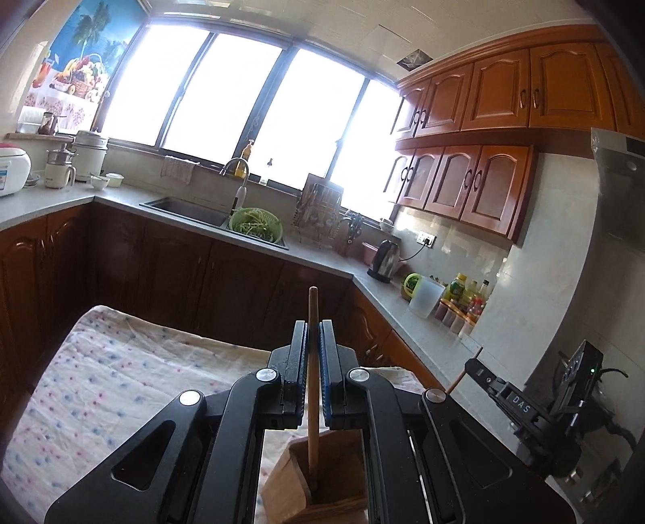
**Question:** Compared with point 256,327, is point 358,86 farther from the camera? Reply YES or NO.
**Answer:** YES.

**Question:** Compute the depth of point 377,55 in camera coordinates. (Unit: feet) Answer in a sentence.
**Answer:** The estimated depth of point 377,55 from the camera is 4.2 ft.

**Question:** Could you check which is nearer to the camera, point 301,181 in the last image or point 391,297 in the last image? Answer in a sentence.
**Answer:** Between point 301,181 in the last image and point 391,297 in the last image, the lens is nearest to point 391,297 in the last image.

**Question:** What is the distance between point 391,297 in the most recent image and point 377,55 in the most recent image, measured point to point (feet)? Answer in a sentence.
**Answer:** From point 391,297 in the most recent image to point 377,55 in the most recent image it is 5.6 ft.

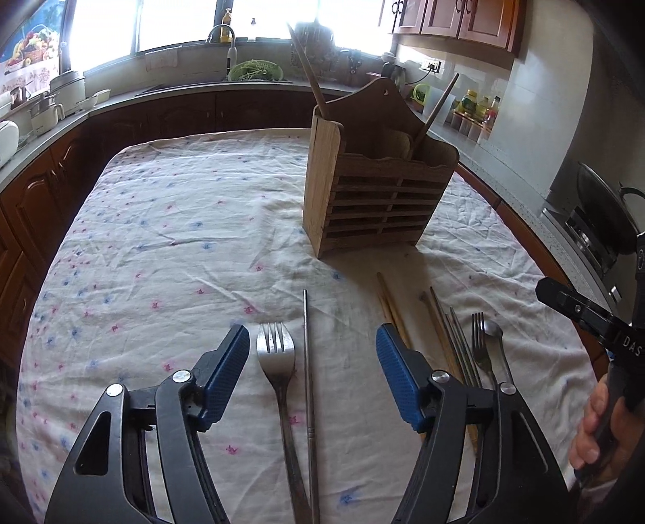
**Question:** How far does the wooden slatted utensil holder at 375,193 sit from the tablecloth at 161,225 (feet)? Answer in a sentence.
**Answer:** The estimated distance from the wooden slatted utensil holder at 375,193 to the tablecloth at 161,225 is 0.8 ft.

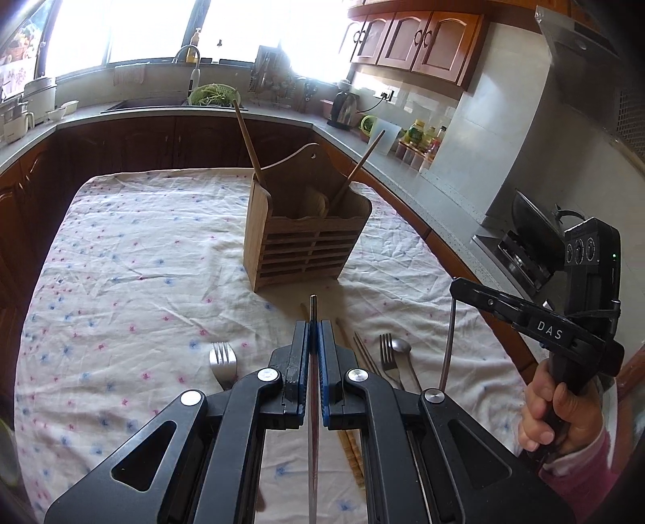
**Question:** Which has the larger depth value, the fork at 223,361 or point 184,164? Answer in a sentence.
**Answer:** Given the fork at 223,361 and point 184,164, the farther one from the lens is point 184,164.

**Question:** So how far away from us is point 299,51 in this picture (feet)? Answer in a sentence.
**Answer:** Seen from the camera, point 299,51 lies at a depth of 4.5 ft.

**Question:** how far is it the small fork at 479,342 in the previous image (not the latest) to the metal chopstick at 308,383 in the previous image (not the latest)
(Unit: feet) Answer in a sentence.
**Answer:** distance from the small fork at 479,342 in the previous image (not the latest) to the metal chopstick at 308,383 in the previous image (not the latest) is roughly 0.6 ft

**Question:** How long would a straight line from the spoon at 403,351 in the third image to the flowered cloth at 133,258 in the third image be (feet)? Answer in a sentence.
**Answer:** Measured point to point, the spoon at 403,351 in the third image and the flowered cloth at 133,258 in the third image are 1.3 ft apart.

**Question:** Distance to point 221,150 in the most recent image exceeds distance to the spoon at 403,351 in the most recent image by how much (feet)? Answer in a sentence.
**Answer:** Point 221,150 in the most recent image sits deeper in the scene than the spoon at 403,351 in the most recent image, by 2.6 ft.

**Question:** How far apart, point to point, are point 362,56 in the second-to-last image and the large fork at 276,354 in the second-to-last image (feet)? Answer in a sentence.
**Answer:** The segment joining point 362,56 in the second-to-last image and the large fork at 276,354 in the second-to-last image has a length of 5.7 ft.

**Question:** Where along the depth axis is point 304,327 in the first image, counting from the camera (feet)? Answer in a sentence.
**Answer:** Measured from the camera, point 304,327 in the first image is 0.4 ft away.

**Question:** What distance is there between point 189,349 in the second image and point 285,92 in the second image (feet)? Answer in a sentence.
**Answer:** Point 285,92 in the second image lies at a distance from point 189,349 in the second image of about 3.8 ft.

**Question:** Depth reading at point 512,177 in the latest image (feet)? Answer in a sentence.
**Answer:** Point 512,177 in the latest image lies at roughly 2.0 ft from the camera.

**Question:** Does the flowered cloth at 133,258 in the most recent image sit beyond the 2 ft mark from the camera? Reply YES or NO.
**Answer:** NO.

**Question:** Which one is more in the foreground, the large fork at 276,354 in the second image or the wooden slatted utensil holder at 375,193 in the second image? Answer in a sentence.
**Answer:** Comparing the large fork at 276,354 in the second image with the wooden slatted utensil holder at 375,193 in the second image, the nearer to the camera is the large fork.

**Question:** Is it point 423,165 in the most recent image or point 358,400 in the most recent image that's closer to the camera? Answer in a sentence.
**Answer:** Comparing how far point 423,165 in the most recent image and point 358,400 in the most recent image are from the camera, the nearer is point 358,400 in the most recent image.

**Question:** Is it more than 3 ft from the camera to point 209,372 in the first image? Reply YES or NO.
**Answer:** NO.

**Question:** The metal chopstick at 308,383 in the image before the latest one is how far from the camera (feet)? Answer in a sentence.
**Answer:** Relative to the camera, the metal chopstick at 308,383 in the image before the latest one sits at a depth of 0.6 ft.

